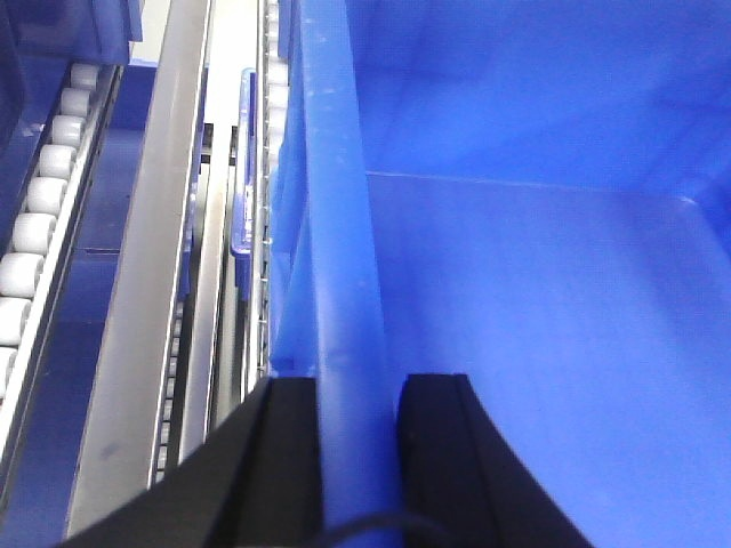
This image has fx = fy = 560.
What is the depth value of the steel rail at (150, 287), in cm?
35.6 cm
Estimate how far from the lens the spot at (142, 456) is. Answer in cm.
29.0 cm
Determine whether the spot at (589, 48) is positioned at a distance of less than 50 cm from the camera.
yes
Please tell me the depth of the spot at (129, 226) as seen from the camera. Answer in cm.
38.0 cm
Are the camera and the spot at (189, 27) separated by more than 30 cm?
yes
